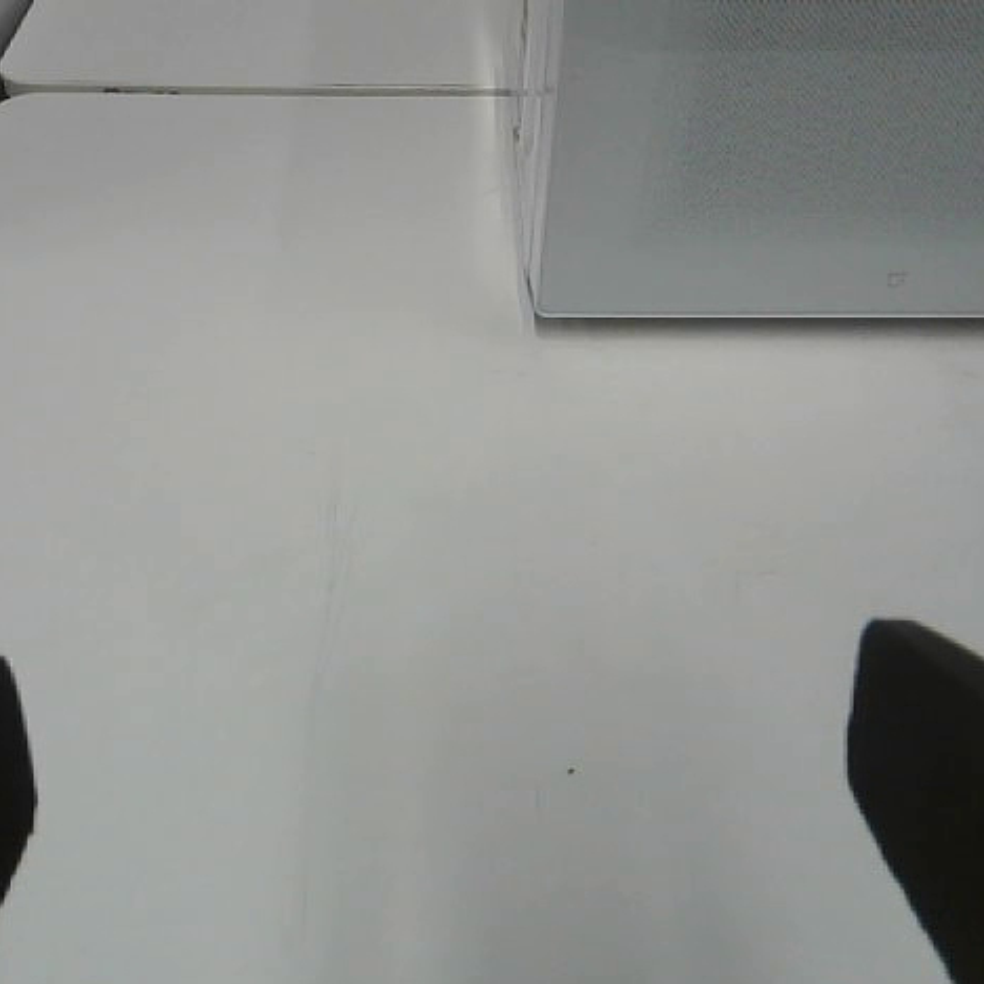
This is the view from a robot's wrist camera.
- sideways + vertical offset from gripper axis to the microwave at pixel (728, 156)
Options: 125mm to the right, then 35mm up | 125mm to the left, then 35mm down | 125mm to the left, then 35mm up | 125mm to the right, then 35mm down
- 125mm to the right, then 35mm up
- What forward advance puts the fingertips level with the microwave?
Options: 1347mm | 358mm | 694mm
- 358mm
